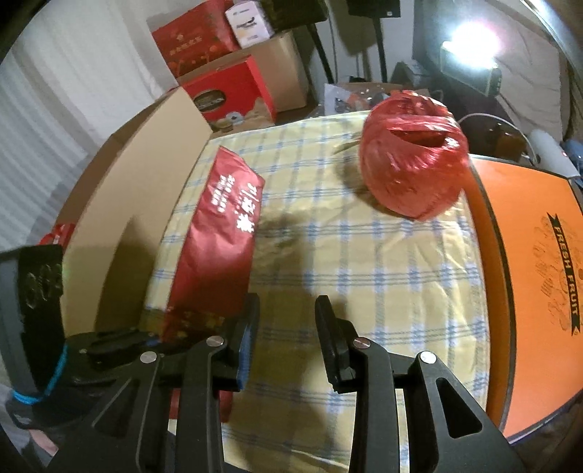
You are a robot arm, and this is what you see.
> what is distance of the spot at pixel (100, 321) to the camera
6.2 in
> From where this photo was taken, how far away is the spot at pixel (455, 247)?
5.9 in
> Estimate the camera's range to the spot at pixel (421, 325).
5.2 in
> Any idea how far the spot at pixel (287, 207) is from the spot at pixel (455, 247)?
6.4 in
> Looking at this photo, what's the depth of the spot at pixel (356, 211)?
7.7 in
> camera to the spot at pixel (456, 217) distance pls
6.3 in
> What's the distance between the spot at pixel (309, 269) and the spot at pixel (456, 217)?
5.7 in
> Which is further off, the spot at pixel (287, 207) or the spot at pixel (309, 269)?
The spot at pixel (287, 207)
